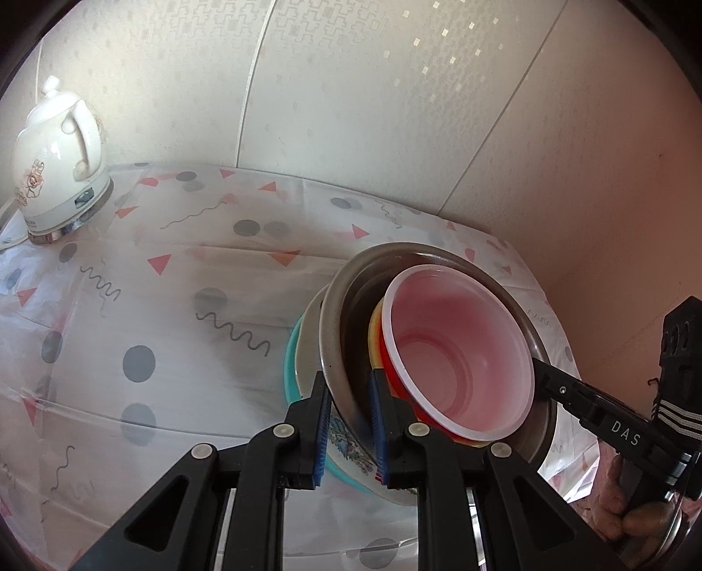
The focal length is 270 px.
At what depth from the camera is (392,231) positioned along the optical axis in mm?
365

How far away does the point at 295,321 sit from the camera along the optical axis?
230mm

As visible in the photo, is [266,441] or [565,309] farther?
[565,309]

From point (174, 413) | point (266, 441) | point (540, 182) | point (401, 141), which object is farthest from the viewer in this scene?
point (540, 182)

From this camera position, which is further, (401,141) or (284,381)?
(401,141)

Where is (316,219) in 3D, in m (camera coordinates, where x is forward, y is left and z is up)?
(0.323, 0.041, 0.108)

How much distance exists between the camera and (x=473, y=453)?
6.9 centimetres

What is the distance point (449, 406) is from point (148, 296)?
0.848ft

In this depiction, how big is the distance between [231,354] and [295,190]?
25.4cm

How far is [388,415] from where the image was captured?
0.085 metres

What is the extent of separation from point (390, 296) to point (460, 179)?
428mm

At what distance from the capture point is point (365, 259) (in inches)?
6.16

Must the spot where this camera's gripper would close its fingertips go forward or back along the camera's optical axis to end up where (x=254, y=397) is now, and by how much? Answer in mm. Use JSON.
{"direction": "forward", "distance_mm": 50}

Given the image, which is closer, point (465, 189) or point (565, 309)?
point (465, 189)

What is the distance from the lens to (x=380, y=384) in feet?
0.343

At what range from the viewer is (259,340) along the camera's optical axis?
8.19 inches

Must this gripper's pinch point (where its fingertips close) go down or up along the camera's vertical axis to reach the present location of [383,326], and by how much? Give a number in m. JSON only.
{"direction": "up", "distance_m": 0.025}

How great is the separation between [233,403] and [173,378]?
51mm

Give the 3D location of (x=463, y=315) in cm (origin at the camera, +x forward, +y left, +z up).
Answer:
(18.3, -8.3, -0.6)

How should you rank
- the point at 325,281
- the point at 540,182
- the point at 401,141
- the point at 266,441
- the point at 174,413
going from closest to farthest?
the point at 266,441, the point at 174,413, the point at 325,281, the point at 401,141, the point at 540,182

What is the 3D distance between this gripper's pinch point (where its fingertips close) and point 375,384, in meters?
0.027

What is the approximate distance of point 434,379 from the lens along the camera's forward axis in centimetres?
17.5

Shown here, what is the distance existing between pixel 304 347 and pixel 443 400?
0.329ft

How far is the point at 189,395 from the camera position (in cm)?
16.2

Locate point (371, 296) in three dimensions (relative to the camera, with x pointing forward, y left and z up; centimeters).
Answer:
(15.8, -1.3, 0.6)

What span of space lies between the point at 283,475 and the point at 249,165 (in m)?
0.412

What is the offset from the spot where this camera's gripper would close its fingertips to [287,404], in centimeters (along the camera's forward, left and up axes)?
(5.6, 4.6, -3.7)
